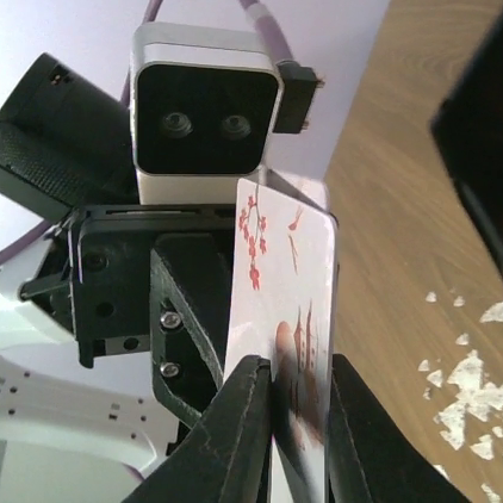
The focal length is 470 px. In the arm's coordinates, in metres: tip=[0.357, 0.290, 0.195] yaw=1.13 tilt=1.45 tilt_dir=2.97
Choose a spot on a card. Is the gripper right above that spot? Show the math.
Card: at (285, 252)
Where the gripper would land: (296, 379)
Gap right in the picture ≈ 0.022 m (as if seen from straight overhead; perspective puts the point's pixel left of the landing spot)
Gap up in the picture ≈ 0.012 m
Picture right, in the arm's axes = (cos(yaw), sin(yaw)) = (cos(1.13), sin(1.13)) = (0.427, 0.904)
Picture up, in the arm's axes = (-sin(yaw), cos(yaw)) = (-0.904, 0.427)
Move = gap right · picture right + gap up · picture up = 0.022 · (0.427, 0.904) + 0.012 · (-0.904, 0.427) = (-0.001, 0.025) m
Target = tip + move = (0.357, 0.290) + (-0.001, 0.025) = (0.356, 0.315) m
Distance to move = √((-0.001)² + 0.025²) = 0.025 m
Lined up (within 0.02 m)? 0.025 ≥ 0.02, so no
